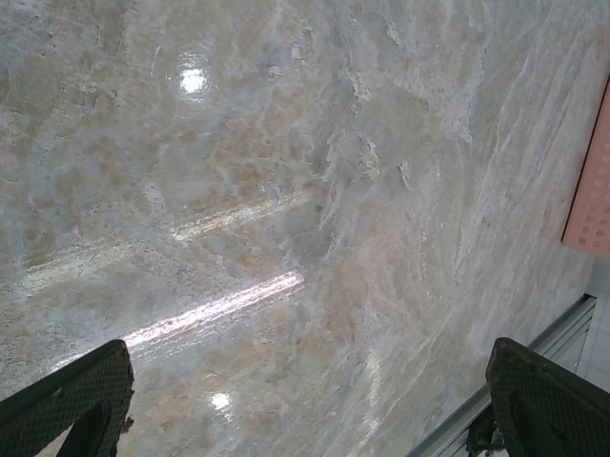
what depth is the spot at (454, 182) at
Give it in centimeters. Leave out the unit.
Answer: 31.0
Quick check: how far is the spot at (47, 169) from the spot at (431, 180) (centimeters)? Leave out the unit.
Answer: 24.9
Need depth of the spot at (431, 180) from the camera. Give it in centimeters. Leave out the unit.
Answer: 29.1
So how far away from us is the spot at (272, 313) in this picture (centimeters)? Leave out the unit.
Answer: 23.4
